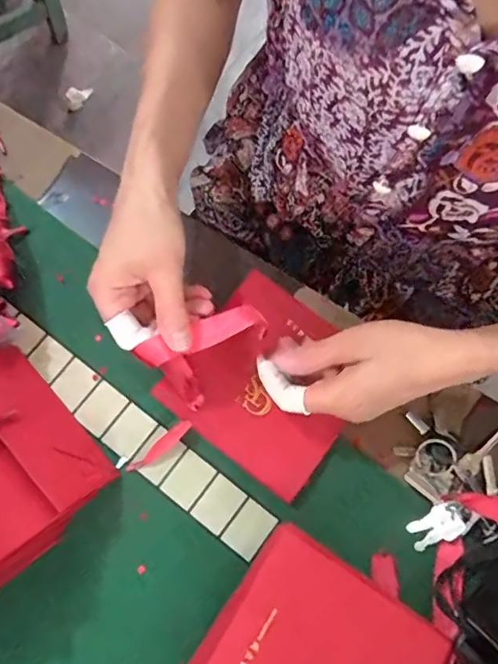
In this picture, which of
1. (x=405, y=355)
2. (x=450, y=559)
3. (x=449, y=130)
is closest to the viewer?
(x=449, y=130)

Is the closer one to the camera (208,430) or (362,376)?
(362,376)

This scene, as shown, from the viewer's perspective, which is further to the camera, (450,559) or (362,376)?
(450,559)

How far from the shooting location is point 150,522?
0.394 m

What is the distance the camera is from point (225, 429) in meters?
0.398

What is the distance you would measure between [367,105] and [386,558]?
32.4 centimetres

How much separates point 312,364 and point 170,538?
18.1 centimetres

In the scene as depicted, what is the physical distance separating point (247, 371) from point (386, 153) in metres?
0.191

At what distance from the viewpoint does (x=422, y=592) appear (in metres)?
0.382

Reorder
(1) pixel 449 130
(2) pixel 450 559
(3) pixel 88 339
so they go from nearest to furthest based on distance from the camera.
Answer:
1. (1) pixel 449 130
2. (2) pixel 450 559
3. (3) pixel 88 339

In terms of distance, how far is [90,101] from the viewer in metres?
1.038

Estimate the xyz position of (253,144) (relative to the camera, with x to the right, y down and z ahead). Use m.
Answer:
(0.004, -0.183, 0.495)

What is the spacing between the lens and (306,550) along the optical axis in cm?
36.0

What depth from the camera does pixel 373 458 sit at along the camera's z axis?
16.17 inches

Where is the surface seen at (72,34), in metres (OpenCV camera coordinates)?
(-0.366, -0.615, 1.049)

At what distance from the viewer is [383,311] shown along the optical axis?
0.492 m

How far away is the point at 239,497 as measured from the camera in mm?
401

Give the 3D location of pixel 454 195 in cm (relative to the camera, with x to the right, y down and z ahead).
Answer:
(12.7, -8.4, 31.4)

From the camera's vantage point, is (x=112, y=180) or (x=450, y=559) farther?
(x=112, y=180)

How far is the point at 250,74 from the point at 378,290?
235 millimetres

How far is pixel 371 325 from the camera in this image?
341mm

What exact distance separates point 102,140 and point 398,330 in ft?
2.712

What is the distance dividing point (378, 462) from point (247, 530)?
0.119 m
